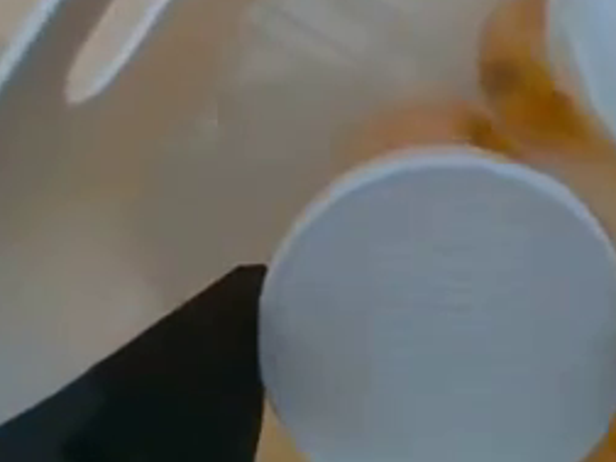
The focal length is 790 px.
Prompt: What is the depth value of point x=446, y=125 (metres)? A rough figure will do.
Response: 0.16 m.

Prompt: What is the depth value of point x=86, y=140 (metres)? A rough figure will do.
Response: 0.17 m.

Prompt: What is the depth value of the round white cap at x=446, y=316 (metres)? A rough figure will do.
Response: 0.10 m.

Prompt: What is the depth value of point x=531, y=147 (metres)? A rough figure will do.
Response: 0.16 m.

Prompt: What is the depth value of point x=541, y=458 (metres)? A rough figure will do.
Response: 0.10 m.

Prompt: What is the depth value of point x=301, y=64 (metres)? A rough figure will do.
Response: 0.17 m.

